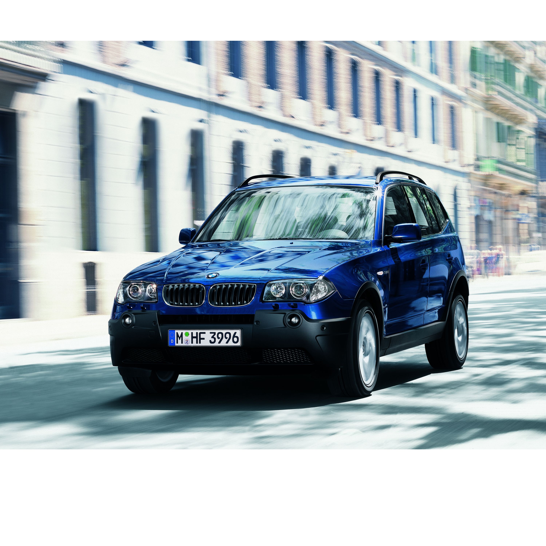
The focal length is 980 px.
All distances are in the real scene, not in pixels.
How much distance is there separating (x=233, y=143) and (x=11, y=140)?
8660mm

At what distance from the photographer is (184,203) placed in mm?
23703

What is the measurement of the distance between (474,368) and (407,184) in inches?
79.3

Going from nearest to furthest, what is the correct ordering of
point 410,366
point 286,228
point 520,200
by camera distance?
1. point 286,228
2. point 410,366
3. point 520,200

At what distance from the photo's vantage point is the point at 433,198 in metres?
10.1

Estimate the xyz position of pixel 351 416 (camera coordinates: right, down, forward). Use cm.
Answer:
(55, 101, 684)

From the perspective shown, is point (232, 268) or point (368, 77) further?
point (368, 77)

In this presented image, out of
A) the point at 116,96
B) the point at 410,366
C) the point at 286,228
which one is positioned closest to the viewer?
the point at 286,228

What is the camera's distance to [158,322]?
7.16 m

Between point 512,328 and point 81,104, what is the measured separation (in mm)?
10072

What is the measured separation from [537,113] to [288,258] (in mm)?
54989

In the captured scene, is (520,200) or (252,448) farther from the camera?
(520,200)

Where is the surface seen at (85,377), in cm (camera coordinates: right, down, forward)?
(-190, 106, 989)

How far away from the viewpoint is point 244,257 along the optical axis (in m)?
7.48

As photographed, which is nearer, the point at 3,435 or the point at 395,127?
the point at 3,435

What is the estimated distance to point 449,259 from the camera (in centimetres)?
971

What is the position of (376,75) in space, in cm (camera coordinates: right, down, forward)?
(386, -732, 3628)

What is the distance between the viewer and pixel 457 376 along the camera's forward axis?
9.22 metres

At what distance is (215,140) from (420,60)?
61.5ft

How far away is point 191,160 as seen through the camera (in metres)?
24.0

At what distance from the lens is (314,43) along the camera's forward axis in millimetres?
30922

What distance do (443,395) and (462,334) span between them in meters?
2.25

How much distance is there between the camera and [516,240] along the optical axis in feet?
170
